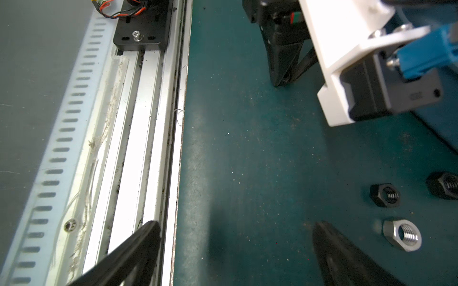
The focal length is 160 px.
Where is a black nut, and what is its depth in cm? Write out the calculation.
Pixel: (385, 194)
Opposite edges: (370, 196), (399, 194)
Apparent span = sqrt((399 - 370)^2 + (196 - 194)^2) = 29 px
Real span ≈ 2.9 cm
Depth = focal length * real span / apparent span = 160 * 2.9 / 29 = 16.0 cm
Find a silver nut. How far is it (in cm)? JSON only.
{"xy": [403, 234], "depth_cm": 15.9}
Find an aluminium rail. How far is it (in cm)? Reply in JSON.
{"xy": [148, 124], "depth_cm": 19.1}
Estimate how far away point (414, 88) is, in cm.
7.6
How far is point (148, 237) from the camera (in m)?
0.084
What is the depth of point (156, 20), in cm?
23.0
